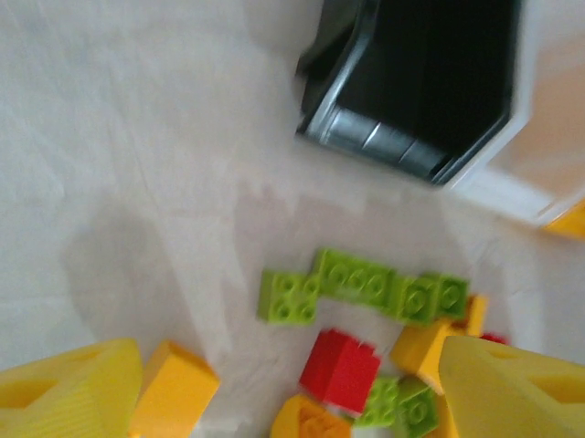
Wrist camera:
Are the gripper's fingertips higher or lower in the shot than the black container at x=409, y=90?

lower

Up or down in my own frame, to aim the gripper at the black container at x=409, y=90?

up

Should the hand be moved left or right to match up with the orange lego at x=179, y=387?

left

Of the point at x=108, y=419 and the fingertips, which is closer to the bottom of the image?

the point at x=108, y=419

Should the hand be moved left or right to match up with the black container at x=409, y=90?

right

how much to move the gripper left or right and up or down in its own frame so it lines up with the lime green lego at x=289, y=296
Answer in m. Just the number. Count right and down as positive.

(0.001, 0.065)

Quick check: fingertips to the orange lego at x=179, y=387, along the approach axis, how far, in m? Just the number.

0.057

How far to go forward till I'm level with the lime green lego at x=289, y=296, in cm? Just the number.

10.8

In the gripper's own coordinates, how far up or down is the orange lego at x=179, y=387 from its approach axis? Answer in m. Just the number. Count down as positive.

0.083

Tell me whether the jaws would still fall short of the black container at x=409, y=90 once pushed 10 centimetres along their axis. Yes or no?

yes

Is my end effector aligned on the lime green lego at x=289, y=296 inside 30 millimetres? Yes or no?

no

